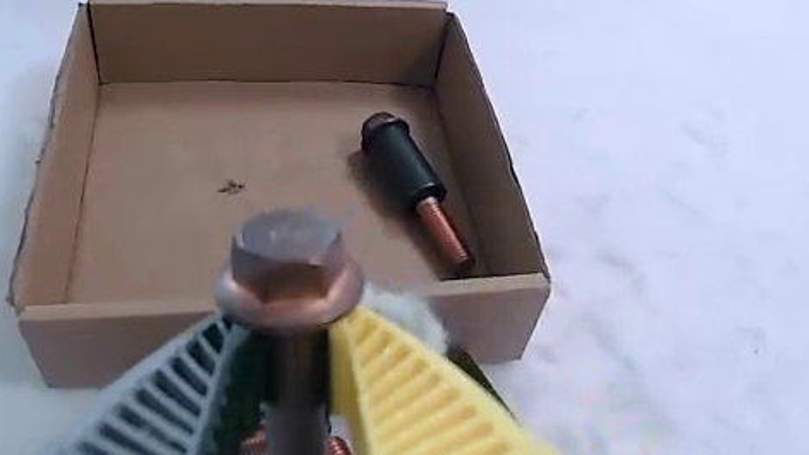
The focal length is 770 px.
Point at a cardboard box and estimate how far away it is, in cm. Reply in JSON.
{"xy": [52, 181], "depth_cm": 26.5}
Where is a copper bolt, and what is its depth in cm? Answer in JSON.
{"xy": [287, 270], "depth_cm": 11.1}
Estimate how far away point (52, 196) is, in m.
0.26
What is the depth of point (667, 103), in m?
0.36
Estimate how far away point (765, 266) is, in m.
0.29
